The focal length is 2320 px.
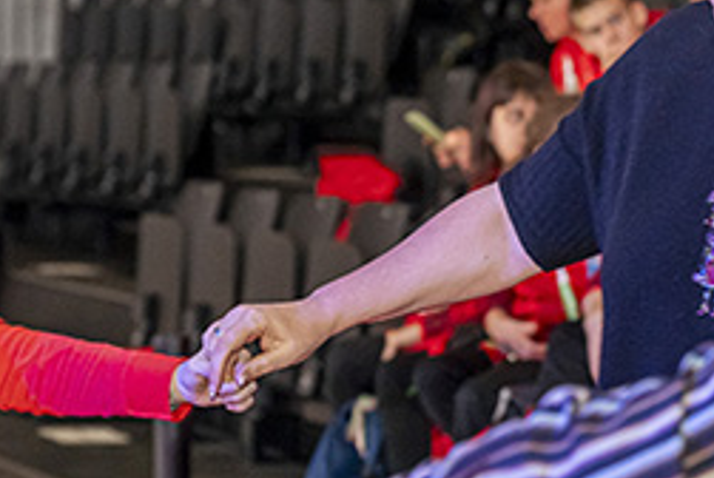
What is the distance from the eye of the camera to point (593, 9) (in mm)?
5702

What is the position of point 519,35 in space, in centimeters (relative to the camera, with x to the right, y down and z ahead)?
(58, -73, 838)

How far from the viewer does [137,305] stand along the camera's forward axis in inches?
284

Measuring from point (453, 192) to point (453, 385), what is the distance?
3.24ft

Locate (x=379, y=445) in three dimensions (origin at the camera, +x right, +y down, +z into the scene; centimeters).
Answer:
(5, 48, 540)

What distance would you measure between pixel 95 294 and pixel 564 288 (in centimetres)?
335

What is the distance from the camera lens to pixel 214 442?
23.1 feet

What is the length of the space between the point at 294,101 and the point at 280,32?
0.43 meters

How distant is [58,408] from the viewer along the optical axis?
2946 mm

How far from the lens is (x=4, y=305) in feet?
29.5

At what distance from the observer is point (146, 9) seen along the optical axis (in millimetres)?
10836

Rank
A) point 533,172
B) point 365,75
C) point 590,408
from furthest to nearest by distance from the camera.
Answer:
point 365,75 → point 533,172 → point 590,408

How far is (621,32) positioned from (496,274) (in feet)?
9.78

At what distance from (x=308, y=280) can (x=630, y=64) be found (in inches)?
141

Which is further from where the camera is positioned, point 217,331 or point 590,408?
point 217,331

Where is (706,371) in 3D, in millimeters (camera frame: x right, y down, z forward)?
(254, 96, 1697)

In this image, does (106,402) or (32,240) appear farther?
(32,240)

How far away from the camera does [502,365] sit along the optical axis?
5.16 metres

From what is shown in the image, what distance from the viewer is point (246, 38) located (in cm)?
975

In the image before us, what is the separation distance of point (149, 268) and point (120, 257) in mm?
2069

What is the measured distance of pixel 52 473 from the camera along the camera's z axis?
6.64 m

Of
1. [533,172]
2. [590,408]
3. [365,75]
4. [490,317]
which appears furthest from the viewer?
[365,75]

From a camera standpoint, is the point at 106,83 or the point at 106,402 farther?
the point at 106,83
